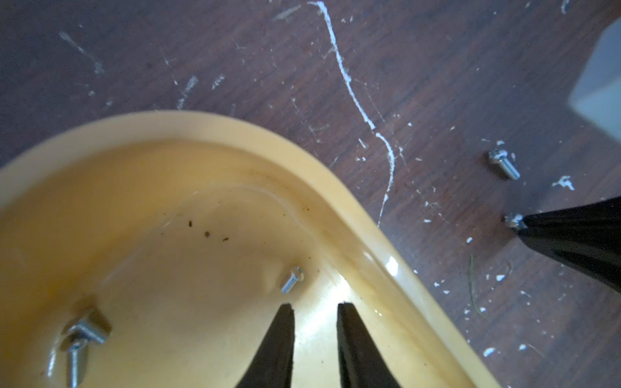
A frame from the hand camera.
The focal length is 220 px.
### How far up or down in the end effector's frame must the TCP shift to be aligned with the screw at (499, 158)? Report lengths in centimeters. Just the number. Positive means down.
-4.7

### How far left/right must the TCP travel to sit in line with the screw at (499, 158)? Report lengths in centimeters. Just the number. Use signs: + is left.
-11.0

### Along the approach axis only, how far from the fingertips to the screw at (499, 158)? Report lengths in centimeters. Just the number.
6.0

